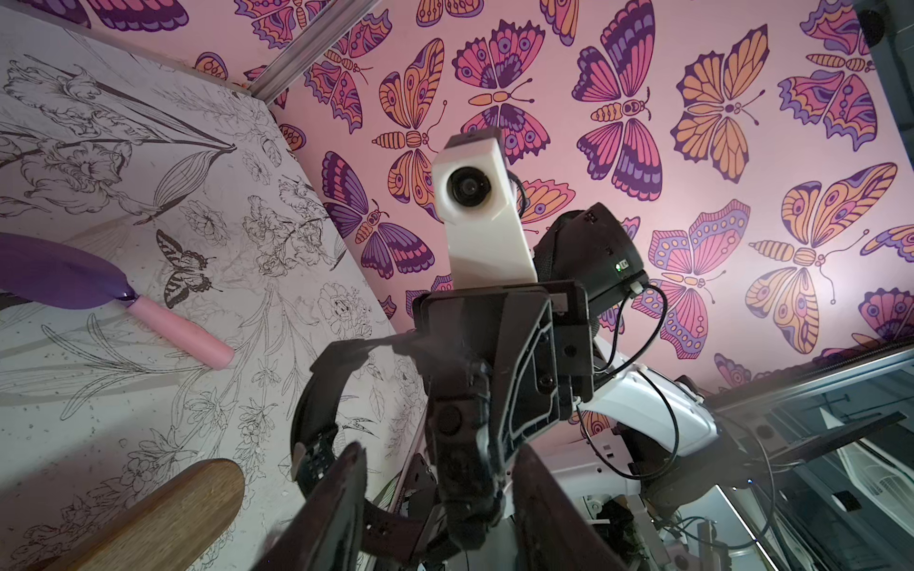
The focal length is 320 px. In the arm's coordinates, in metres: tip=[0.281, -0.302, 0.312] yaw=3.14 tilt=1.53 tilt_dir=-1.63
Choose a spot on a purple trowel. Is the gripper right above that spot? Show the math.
Purple trowel: at (96, 284)
Spot straight below the gripper: (438, 462)
Error right in the picture: about -0.124 m
Error up in the picture: about 0.178 m
Picture right, in the arm's axes = (cos(yaw), sin(yaw)) = (cos(3.14), sin(3.14)) = (-1.000, 0.002)
Picture up, in the arm's axes = (-sin(yaw), cos(yaw)) = (-0.002, -1.000)
Move = error right * picture right + error up * picture up = -0.124 * (-1.000, 0.002) + 0.178 * (-0.002, -1.000) = (0.124, -0.178) m
New position = tip + move = (0.281, -0.302) + (0.124, -0.178) = (0.405, -0.480) m
Distance to move = sqrt(0.124^2 + (-0.178)^2) = 0.217 m
Lined up (within 0.02 m)? 0.217 >= 0.02, so no
